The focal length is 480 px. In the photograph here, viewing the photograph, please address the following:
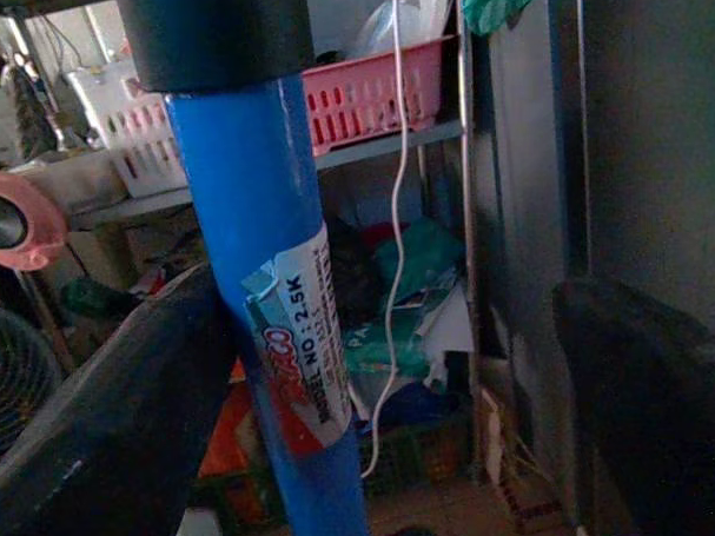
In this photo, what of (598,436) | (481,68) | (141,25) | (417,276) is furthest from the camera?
(417,276)

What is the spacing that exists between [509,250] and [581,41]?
1.289ft

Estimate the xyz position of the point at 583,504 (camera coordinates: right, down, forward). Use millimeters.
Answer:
(398, 417, 834)

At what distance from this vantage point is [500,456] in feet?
3.296

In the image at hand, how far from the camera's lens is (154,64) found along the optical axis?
0.222 ft

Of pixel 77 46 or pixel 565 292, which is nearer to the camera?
pixel 565 292

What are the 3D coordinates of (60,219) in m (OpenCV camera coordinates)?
(-0.472, -0.077, 0.745)

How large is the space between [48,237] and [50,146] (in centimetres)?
40.0

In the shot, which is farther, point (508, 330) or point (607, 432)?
point (508, 330)

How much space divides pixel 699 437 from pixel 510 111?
70.2 cm

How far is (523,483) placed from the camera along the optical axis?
101.3 centimetres

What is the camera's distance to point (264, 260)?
7.7 cm

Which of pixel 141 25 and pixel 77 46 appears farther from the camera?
pixel 77 46

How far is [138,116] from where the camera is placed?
2.323ft

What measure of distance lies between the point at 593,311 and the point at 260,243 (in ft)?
0.194

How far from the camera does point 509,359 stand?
39.88 inches

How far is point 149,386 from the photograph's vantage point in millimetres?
63

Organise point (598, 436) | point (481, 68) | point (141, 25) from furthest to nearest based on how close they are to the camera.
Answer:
point (481, 68)
point (598, 436)
point (141, 25)

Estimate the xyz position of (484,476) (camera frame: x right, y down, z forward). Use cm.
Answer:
(29.1, 47.7, 108.4)

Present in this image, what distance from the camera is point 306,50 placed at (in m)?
0.071

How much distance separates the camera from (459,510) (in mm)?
1060

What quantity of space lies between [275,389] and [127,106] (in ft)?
2.428
